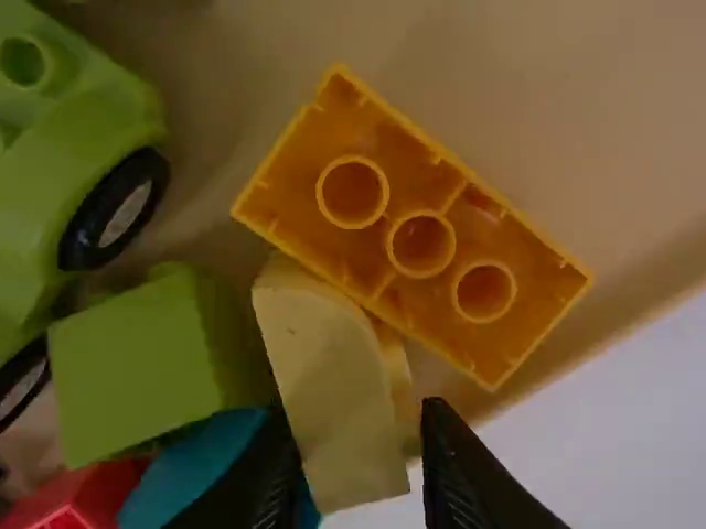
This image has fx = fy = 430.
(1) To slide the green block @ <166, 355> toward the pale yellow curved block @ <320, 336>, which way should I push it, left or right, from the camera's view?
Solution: right
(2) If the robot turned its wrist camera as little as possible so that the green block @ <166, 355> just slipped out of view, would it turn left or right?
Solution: right
